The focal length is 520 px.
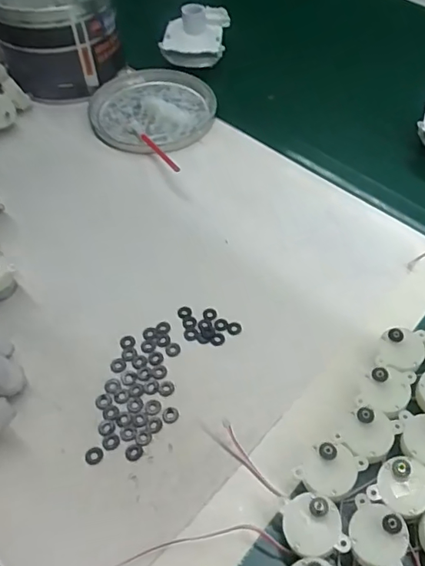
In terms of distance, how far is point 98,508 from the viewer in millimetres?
327

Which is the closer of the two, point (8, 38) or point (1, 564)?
point (1, 564)

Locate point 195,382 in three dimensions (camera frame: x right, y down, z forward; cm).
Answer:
(-1.0, 6.9, 37.1)

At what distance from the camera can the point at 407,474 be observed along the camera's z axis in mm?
298

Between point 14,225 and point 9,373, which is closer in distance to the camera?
point 9,373

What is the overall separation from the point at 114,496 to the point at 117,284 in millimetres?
161

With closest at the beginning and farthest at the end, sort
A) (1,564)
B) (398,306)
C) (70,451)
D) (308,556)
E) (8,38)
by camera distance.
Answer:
1. (308,556)
2. (1,564)
3. (70,451)
4. (398,306)
5. (8,38)

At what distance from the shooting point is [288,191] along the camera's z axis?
0.473 m

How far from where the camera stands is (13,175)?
0.507 metres

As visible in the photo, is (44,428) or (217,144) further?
(217,144)

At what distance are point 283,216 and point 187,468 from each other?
0.227 metres

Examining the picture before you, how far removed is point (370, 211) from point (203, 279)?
16.5cm

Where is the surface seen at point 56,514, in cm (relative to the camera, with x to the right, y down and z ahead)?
(-9.0, 13.5, 32.6)

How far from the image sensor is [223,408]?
0.359m

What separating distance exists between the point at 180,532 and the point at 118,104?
421 mm

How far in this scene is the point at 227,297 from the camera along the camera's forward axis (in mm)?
410

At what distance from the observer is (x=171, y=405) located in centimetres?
36.1

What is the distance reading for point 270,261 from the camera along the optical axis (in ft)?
1.425

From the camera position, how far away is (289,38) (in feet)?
3.430

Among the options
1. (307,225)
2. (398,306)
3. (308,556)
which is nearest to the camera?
(308,556)

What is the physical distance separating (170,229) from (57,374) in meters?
0.150

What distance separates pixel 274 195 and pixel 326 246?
7.3 centimetres

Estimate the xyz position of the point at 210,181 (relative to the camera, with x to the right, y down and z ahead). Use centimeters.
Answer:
(-0.1, -9.6, 48.5)
